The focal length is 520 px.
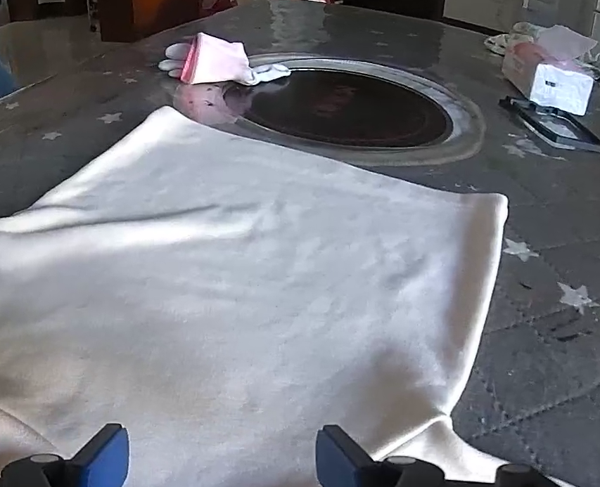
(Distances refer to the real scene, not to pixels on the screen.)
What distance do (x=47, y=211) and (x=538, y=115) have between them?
522 millimetres

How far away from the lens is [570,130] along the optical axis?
1.740 ft

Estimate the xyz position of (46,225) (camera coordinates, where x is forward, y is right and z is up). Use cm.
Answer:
(28.8, -15.1, 1.3)

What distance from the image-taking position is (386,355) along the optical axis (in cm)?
23.4

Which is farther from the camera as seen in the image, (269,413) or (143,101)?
(143,101)

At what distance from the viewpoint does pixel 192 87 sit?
1.727 ft

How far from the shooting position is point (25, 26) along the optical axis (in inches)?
153.14

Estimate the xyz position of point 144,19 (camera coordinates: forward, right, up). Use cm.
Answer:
(323.9, -99.9, 156.4)

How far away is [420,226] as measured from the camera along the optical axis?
326 mm

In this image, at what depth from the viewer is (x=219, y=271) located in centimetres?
27.3

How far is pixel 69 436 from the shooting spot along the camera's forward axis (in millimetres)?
179

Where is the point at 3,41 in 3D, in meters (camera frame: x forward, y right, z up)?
(3.497, -2.289, 1.713)

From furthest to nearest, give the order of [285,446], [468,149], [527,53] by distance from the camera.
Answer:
[527,53] → [468,149] → [285,446]

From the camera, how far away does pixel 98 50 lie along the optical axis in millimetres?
3140

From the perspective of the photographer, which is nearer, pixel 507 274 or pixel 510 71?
pixel 507 274

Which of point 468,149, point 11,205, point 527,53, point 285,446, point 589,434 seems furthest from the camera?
point 527,53

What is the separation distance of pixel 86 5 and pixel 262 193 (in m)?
4.210

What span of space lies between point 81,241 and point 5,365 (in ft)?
0.309

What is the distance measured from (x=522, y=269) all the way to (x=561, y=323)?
48mm

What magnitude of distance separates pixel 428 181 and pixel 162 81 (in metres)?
0.317

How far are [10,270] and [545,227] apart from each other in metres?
0.355

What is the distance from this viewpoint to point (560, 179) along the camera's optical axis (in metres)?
0.429

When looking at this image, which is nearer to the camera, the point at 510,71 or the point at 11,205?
the point at 11,205
